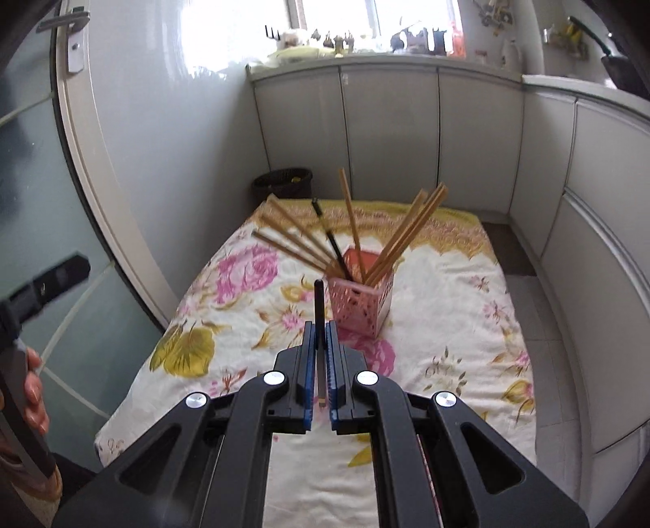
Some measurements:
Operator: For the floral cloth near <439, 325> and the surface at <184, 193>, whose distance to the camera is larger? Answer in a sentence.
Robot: Given the floral cloth near <439, 325> and the surface at <184, 193>, the farther one from the lens is the surface at <184, 193>.
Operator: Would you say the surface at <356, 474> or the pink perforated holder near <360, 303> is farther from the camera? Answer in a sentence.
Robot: Depth comparison of the surface at <356, 474> and the pink perforated holder near <360, 303>: the farther is the pink perforated holder near <360, 303>.
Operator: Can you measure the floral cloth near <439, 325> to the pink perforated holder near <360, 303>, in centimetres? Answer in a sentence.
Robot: Taking depth into account, the floral cloth near <439, 325> and the pink perforated holder near <360, 303> are 14.0 cm apart.
